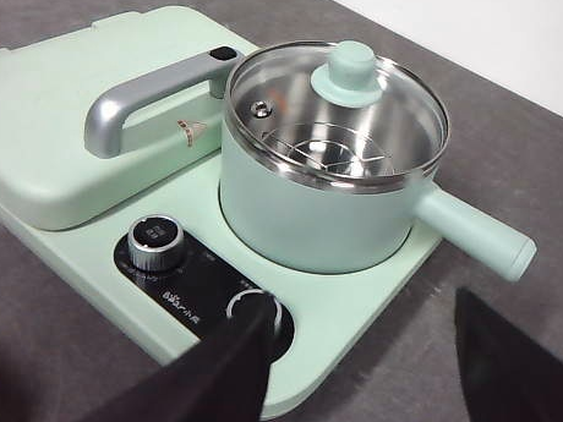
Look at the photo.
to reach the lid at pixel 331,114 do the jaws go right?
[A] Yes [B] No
[B]
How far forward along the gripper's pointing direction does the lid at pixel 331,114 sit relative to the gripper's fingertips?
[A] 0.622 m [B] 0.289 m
[B]
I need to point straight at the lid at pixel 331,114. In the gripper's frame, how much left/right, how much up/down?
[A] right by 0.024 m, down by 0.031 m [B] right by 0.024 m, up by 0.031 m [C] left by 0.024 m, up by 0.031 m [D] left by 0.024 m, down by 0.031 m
[D]
